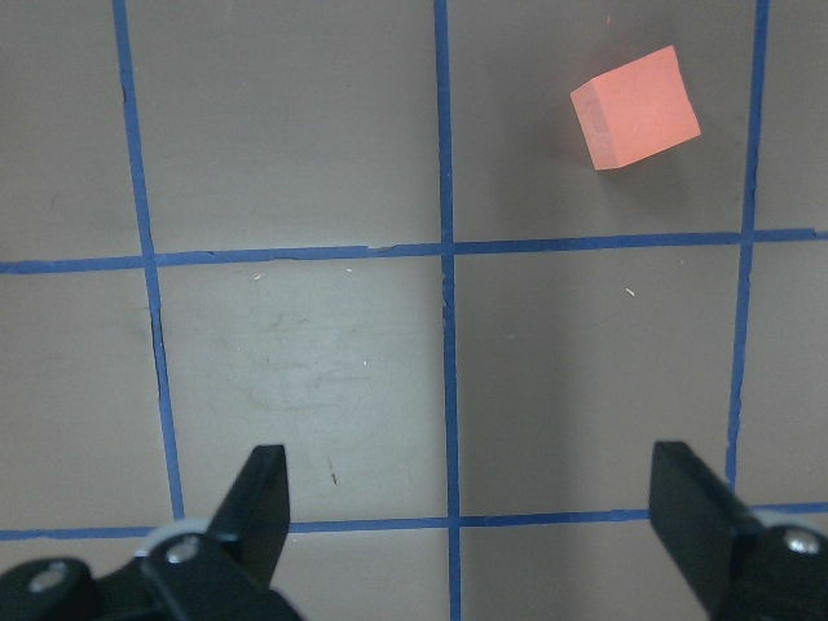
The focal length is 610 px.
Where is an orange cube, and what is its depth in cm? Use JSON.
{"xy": [634, 110], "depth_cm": 41.1}
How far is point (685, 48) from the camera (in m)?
0.460
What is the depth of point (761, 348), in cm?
50.5
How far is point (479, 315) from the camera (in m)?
0.498
